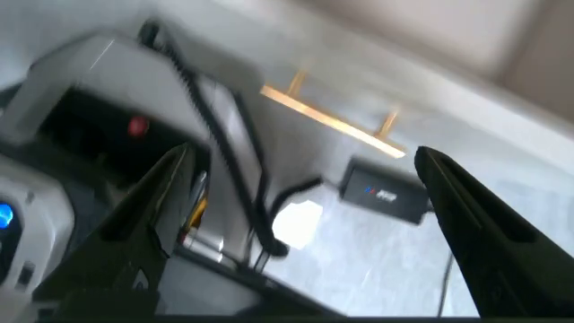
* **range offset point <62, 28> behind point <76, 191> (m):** 0.401
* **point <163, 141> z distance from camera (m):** 0.518
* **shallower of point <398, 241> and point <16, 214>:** point <16, 214>
